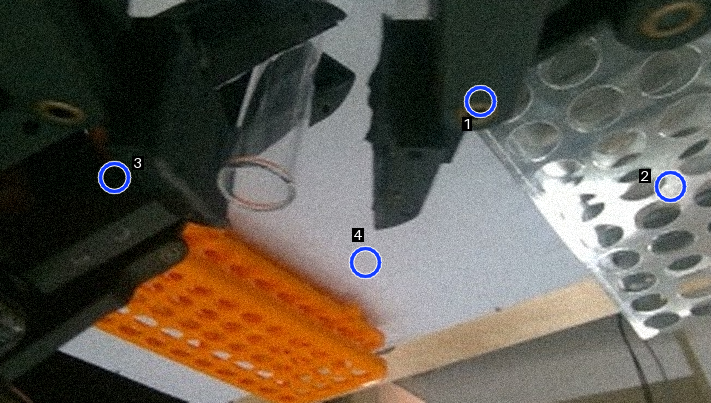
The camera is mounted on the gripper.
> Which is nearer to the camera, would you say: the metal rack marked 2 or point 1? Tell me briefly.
Point 1.
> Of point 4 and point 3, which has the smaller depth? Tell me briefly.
Should be point 3.
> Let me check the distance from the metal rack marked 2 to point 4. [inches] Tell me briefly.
About 8.3 inches apart.
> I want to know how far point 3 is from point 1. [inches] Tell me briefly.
That's roughly 3.5 inches.
